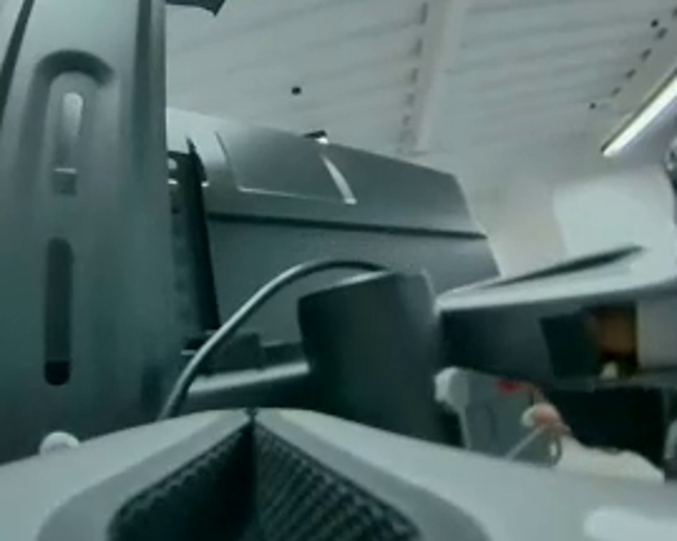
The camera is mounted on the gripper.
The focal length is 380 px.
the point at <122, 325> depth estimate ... 4.1 inches
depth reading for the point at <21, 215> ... 3.5 inches
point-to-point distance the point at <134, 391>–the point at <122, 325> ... 0.8 inches
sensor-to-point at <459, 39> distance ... 67.2 inches
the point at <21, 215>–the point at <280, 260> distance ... 7.8 inches
